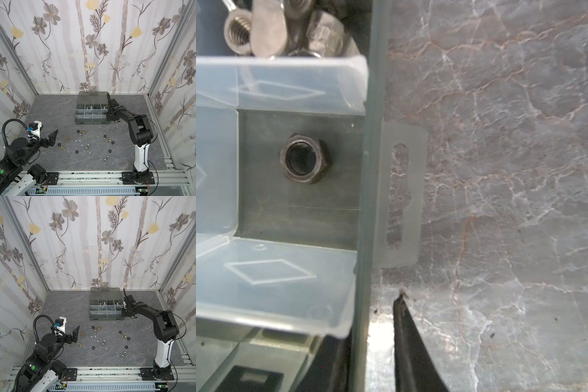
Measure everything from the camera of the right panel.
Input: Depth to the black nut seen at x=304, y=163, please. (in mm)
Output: 112 millimeters.
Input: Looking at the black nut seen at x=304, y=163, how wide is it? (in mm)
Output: 23 millimeters or so.
